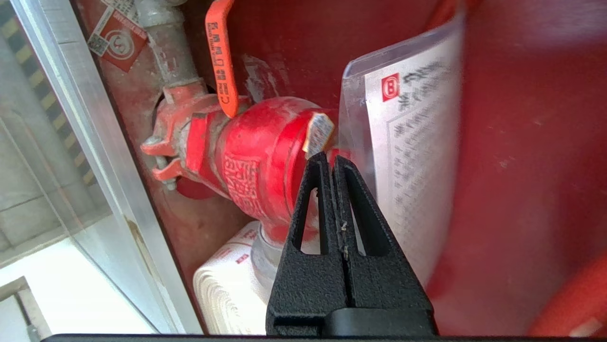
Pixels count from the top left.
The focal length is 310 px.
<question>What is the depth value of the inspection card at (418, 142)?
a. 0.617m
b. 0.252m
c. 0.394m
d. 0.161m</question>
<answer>d</answer>
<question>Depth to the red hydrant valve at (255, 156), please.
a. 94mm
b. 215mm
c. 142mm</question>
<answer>b</answer>
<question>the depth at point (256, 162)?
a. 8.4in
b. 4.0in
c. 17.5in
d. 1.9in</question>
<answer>a</answer>
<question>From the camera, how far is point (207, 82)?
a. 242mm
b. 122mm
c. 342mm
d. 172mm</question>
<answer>c</answer>
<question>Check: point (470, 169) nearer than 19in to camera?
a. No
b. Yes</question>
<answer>b</answer>
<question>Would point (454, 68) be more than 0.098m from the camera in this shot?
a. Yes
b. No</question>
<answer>a</answer>
